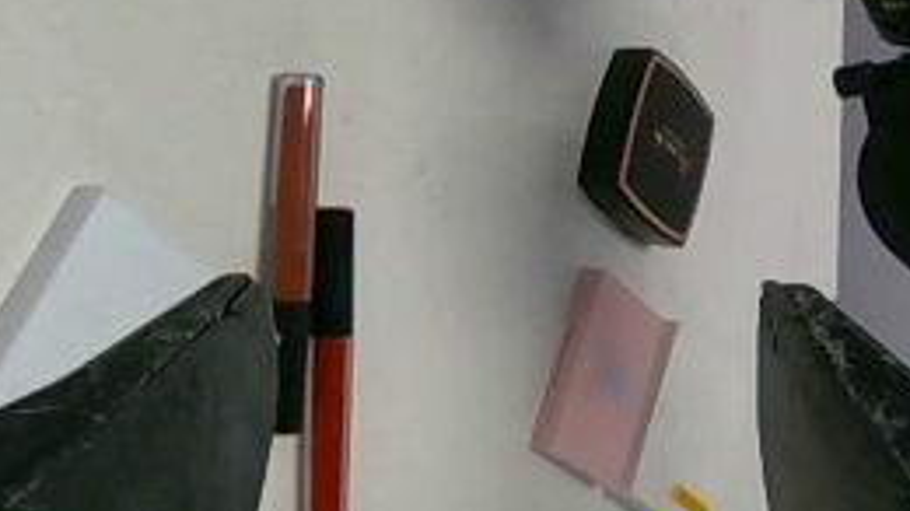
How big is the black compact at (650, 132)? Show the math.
True size: about 7.0 cm
Opposite edges: (626, 231), (668, 61)
Size in pixels = sqrt((668 - 626)^2 + (231 - 61)^2) = 175 px
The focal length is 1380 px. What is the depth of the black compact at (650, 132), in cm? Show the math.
Depth = focal length * true size / size in pixels = 1380 * 7.0 / 175 = 55.2 cm
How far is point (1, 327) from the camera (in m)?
0.323
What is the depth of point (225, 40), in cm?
38.4
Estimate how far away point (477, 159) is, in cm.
48.1
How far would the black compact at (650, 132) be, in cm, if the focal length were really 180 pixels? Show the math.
Depth = focal length * true size / size in pixels = 180 * 7.0 / 175 = 7.2 cm
